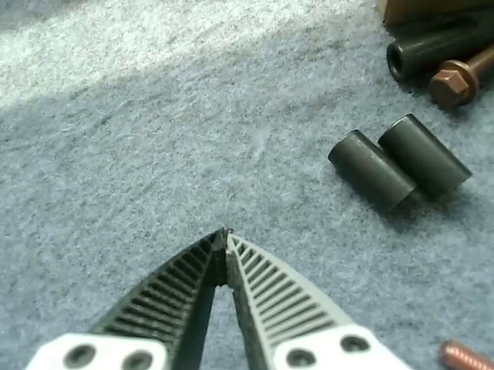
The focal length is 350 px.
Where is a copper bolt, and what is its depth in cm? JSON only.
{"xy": [455, 85], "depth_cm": 14.5}
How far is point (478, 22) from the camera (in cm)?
15.1
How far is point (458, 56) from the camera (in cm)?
15.3
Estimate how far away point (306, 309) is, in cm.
8.9
